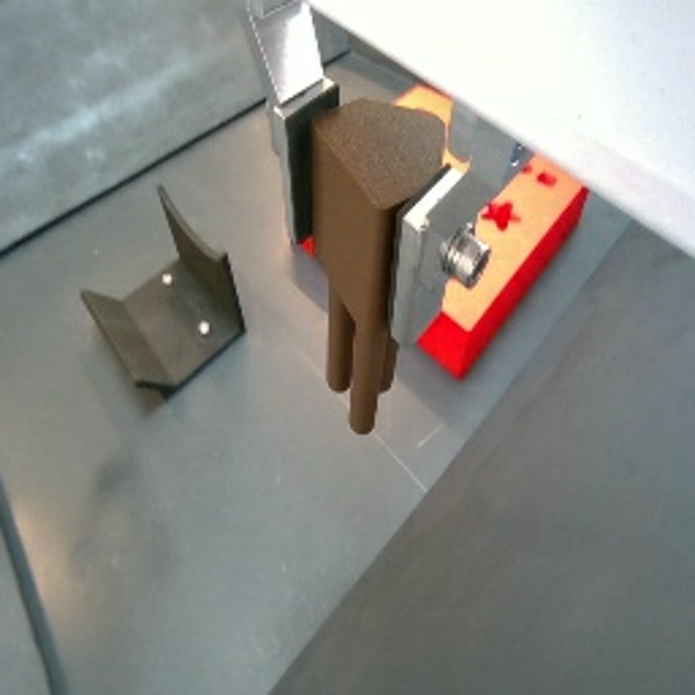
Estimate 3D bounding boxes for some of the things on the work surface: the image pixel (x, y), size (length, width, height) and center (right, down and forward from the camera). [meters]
- black metal bracket: [177, 321]; [0.115, 0.104, 0.059]; [-0.176, -0.031, 0.397] m

